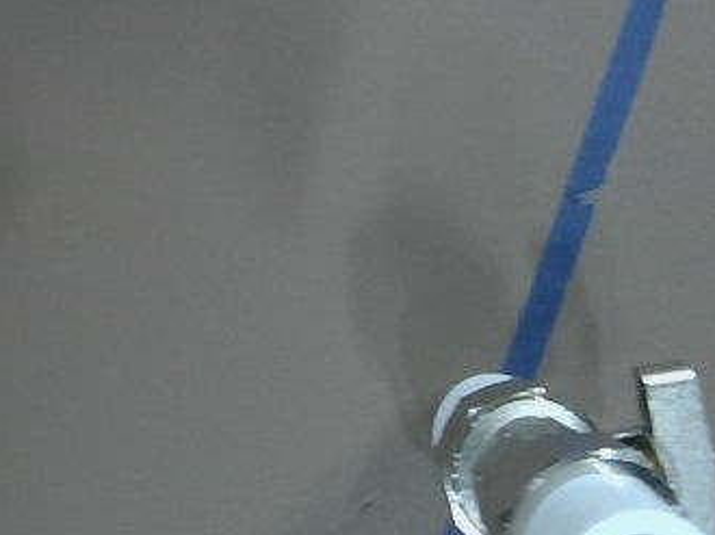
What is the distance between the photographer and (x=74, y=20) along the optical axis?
0.257 m

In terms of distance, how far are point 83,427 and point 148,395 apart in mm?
20

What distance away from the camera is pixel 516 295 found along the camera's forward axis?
0.941ft

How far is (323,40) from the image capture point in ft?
0.876

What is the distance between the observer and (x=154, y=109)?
264 mm

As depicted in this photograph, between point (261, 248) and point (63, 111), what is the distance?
0.064m

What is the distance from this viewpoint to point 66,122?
10.28 inches

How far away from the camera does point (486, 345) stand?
28.8cm

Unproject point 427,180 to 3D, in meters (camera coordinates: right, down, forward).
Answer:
(0.019, -0.024, 0.278)

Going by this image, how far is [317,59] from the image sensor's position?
268 millimetres

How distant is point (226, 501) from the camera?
285 mm

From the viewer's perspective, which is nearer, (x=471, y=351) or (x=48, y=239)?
(x=48, y=239)

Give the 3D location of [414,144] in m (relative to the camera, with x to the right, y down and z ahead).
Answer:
(0.016, -0.034, 0.275)

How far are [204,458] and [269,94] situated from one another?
0.102m

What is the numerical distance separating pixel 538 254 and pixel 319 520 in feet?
0.317

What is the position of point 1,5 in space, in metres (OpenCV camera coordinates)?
(-0.093, -0.068, 0.254)

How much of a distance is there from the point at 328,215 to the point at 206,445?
0.236ft

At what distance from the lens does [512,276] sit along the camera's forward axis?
11.25 inches

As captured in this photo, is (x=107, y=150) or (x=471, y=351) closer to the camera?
(x=107, y=150)

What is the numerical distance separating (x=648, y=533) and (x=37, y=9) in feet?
0.624
